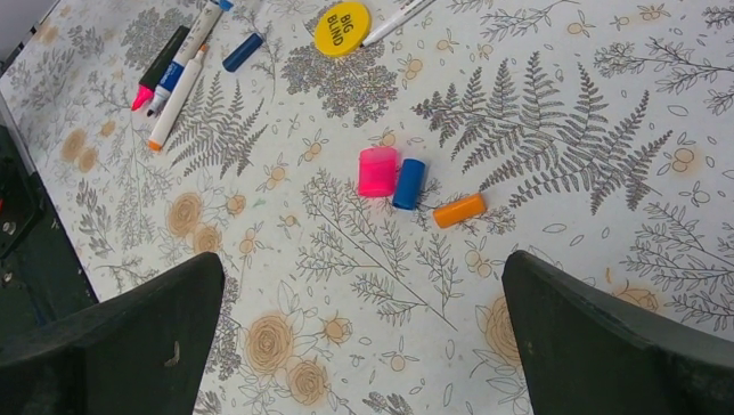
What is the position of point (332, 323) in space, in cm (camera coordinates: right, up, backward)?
(-2.3, -7.6, -32.4)

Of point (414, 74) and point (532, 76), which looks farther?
point (414, 74)

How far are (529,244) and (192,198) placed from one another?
282mm

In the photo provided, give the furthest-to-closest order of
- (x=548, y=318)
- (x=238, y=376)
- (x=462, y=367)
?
(x=238, y=376)
(x=462, y=367)
(x=548, y=318)

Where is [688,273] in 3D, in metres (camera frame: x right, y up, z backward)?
(0.160, -0.032, -0.243)

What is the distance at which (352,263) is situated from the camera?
330mm

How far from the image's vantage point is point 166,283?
0.114m

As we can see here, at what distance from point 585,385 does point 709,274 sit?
0.190m

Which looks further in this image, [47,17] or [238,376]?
[47,17]

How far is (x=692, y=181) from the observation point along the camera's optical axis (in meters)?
0.255

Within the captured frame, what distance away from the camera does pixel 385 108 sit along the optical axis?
358 mm

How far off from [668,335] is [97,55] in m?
0.645

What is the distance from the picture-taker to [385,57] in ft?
1.223

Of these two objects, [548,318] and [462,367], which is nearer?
[548,318]

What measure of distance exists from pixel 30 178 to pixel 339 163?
405mm

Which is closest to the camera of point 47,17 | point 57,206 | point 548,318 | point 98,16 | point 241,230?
point 548,318

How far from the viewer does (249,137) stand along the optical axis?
0.413 metres

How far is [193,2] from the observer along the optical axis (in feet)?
1.691

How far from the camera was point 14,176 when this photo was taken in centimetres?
55.1

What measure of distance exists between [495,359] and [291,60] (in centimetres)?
28.9

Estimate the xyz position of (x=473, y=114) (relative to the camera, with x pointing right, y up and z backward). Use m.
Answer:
(0.070, 0.061, -0.324)

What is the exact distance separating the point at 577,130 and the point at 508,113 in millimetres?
44

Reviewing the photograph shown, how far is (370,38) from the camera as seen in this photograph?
1.243 ft
